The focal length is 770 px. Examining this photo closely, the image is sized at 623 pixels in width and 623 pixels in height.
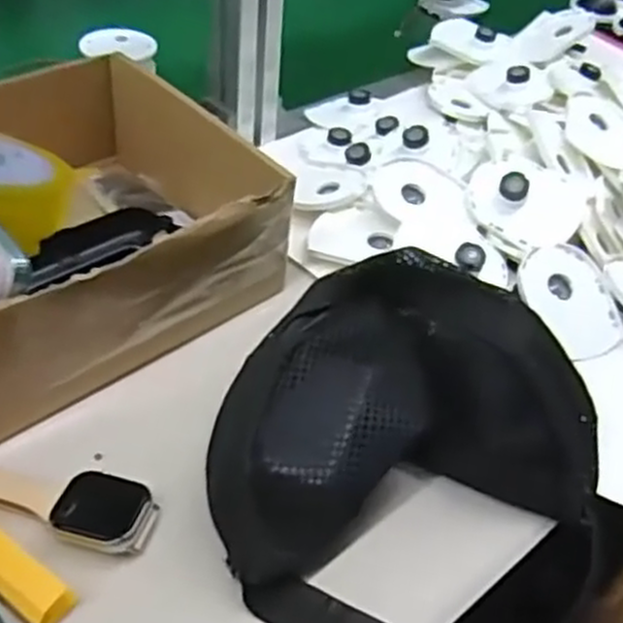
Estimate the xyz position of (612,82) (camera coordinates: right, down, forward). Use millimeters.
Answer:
(247, -188, 616)

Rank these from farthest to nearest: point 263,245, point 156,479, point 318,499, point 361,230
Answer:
1. point 361,230
2. point 263,245
3. point 156,479
4. point 318,499

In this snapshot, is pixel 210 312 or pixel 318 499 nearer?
pixel 318 499

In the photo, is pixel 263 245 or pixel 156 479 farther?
pixel 263 245

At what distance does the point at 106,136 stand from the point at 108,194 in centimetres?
7.5

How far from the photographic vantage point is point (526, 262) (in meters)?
0.480

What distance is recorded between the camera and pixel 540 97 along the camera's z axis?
61.8cm

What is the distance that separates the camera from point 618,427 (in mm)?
429

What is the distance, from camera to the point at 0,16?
86.4cm

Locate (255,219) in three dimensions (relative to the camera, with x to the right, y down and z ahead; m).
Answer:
(-0.030, -0.050, 0.421)

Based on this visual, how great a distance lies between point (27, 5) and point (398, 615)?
31.58 inches

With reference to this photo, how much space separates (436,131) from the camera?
0.578 meters

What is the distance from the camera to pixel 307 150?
1.997ft

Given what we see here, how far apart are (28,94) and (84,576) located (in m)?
0.323

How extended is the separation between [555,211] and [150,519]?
32.0 cm

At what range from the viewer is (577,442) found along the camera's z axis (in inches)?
14.92

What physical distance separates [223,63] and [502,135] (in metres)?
0.219

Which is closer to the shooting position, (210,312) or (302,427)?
(302,427)

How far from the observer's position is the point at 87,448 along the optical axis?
0.397 metres

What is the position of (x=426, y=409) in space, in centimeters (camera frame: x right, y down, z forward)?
(5.4, 4.5, 35.7)

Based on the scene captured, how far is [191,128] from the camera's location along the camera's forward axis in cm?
49.0

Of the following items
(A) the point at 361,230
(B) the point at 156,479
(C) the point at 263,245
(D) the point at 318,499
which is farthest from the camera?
(A) the point at 361,230

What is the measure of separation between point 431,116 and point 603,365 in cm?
25.4
